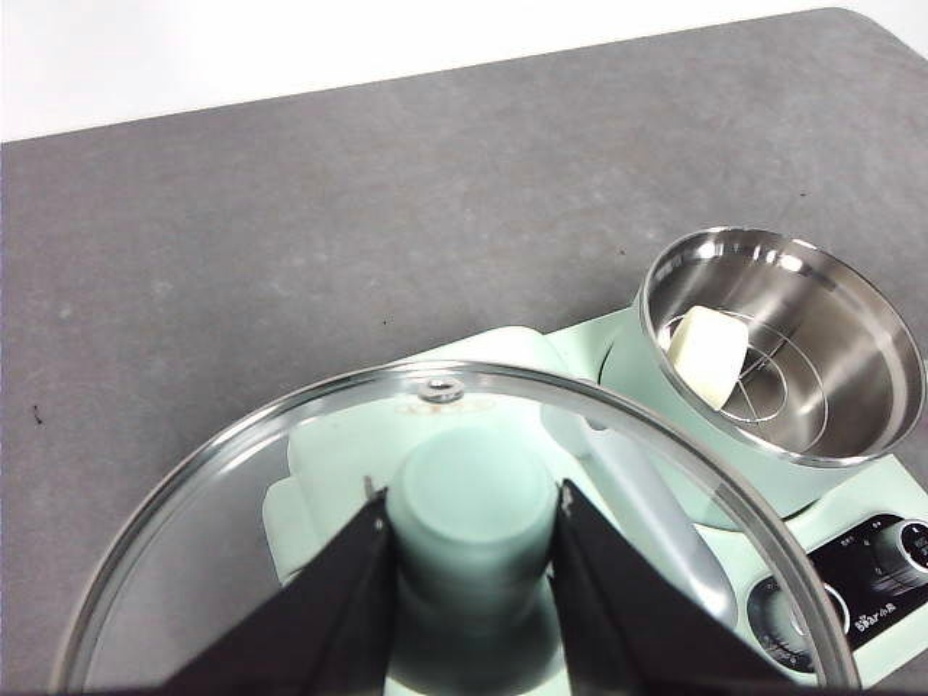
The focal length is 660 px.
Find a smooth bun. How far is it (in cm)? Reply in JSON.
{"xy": [706, 353], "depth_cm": 36.8}
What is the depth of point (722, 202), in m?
0.633
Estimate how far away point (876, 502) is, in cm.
40.0
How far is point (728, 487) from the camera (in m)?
0.165
